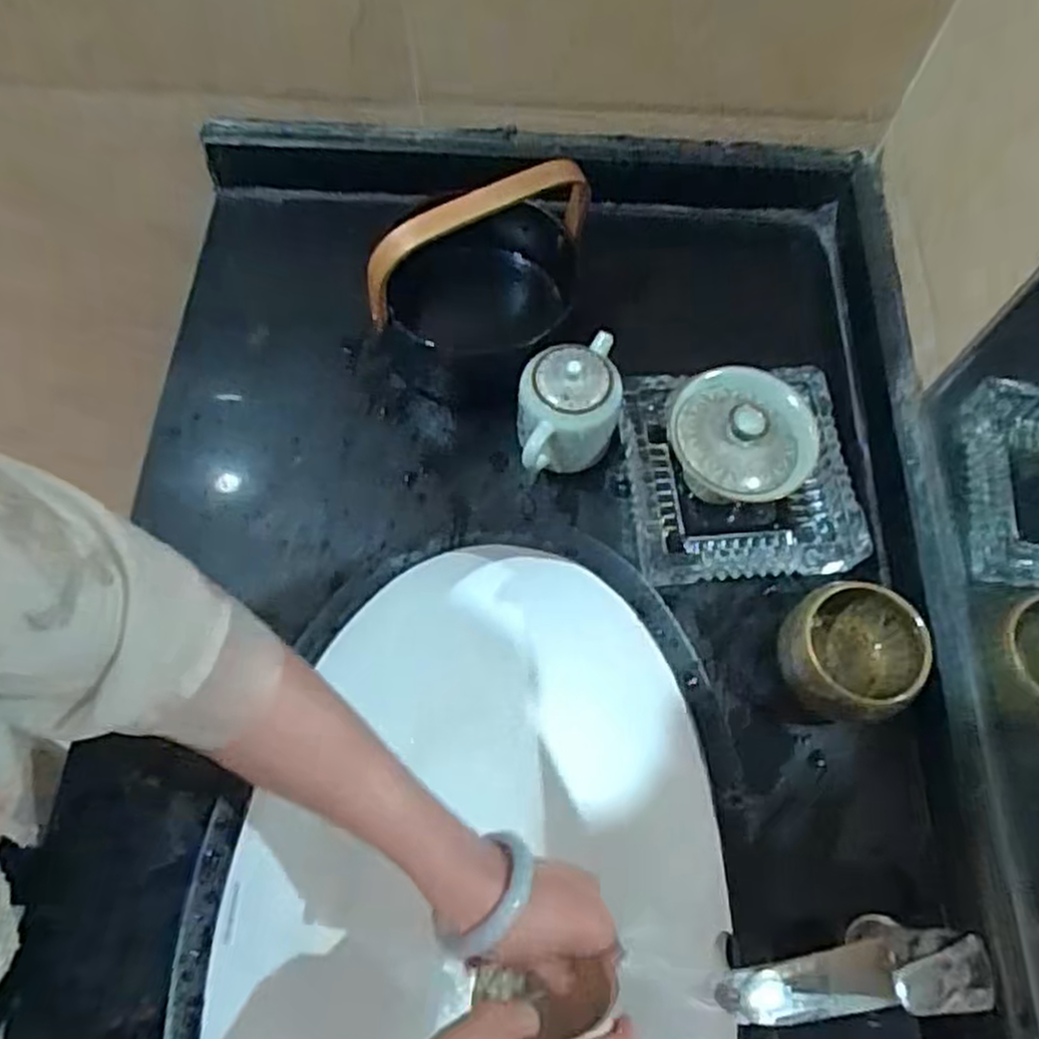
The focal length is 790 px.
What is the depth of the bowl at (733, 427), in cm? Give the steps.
Edges: (666, 435), (819, 435)
True size ≈ 10.5 cm
Apparent size = 819 - 666 = 153 px
Depth = focal length * true size / apparent size = 790 * 10.5 / 153 = 54.2 cm
